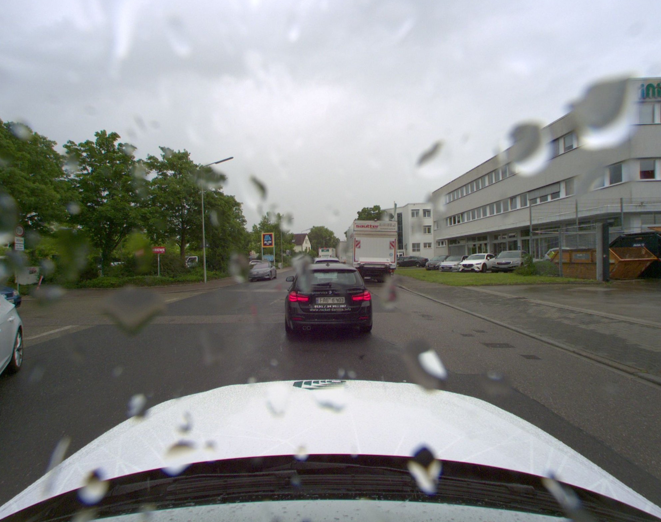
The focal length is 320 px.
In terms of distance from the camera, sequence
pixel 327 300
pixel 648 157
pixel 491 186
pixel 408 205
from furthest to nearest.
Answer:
pixel 408 205 > pixel 491 186 > pixel 648 157 > pixel 327 300

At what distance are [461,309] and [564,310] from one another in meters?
2.46

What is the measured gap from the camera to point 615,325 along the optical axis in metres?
7.00

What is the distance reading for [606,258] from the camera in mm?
14133

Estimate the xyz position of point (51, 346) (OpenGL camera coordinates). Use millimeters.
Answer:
(-5317, -1598, -5906)

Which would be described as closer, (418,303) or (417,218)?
(418,303)

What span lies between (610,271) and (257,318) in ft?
48.3

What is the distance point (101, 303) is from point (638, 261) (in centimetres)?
2257

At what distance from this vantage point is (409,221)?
235 feet

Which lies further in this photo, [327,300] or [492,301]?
[492,301]

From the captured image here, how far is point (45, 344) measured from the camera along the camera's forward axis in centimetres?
604

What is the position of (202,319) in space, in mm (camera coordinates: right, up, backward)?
(-3401, -1534, -8410)

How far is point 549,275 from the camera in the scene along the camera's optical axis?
1695 cm

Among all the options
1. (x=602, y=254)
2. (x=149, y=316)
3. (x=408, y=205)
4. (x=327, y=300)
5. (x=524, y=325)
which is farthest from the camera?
(x=408, y=205)

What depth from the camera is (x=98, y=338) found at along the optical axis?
6511 mm

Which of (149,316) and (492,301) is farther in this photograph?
(492,301)

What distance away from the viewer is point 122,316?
897 cm

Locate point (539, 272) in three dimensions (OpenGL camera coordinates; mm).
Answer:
(11204, -588, -18077)

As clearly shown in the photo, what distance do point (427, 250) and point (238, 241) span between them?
1935 inches

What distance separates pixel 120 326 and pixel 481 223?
41937 mm

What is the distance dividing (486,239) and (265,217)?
41.3m

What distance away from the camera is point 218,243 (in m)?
30.2

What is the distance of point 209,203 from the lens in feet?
81.9
